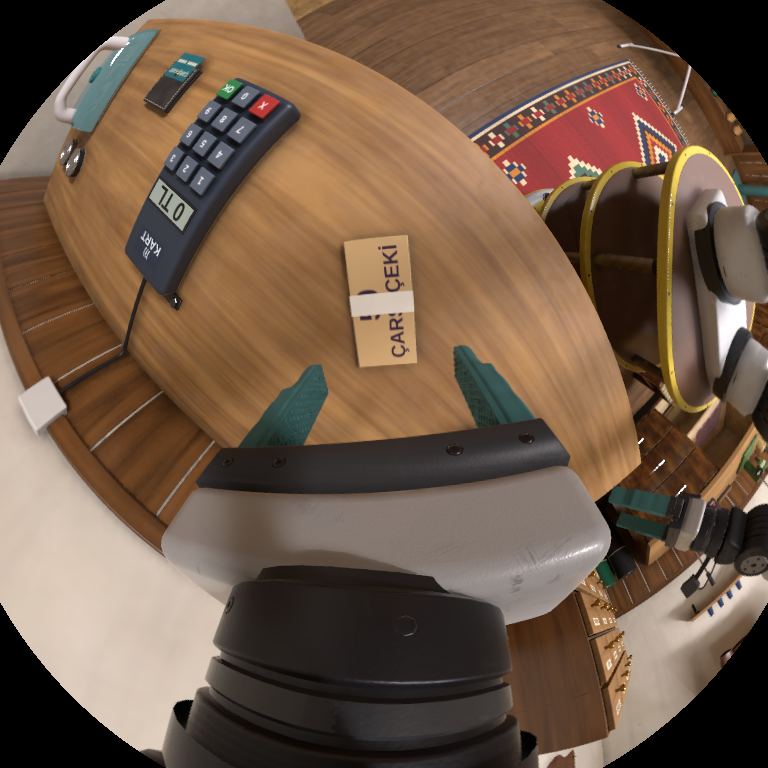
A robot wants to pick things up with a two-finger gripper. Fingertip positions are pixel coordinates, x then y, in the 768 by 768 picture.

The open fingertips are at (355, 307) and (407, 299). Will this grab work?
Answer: No

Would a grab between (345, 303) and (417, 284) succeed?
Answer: Yes

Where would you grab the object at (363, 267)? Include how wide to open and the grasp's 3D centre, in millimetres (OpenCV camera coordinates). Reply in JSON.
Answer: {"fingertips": [[343, 307], [420, 300]], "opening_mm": 90, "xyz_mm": [-3, -92, 296]}

